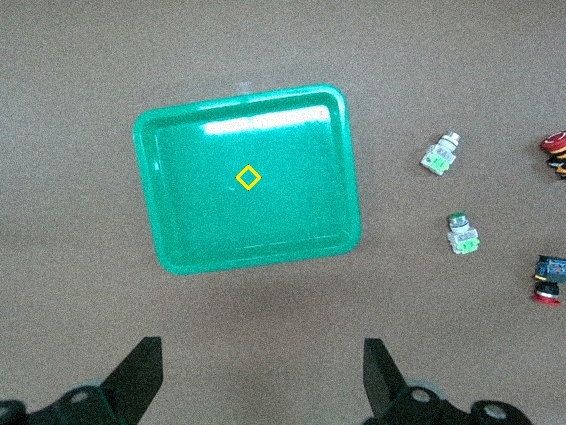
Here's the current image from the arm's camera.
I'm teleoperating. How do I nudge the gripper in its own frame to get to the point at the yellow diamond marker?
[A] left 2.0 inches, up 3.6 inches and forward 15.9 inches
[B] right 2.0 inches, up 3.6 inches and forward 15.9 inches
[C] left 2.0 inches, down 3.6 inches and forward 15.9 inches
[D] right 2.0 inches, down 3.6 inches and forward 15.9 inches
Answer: [A] left 2.0 inches, up 3.6 inches and forward 15.9 inches
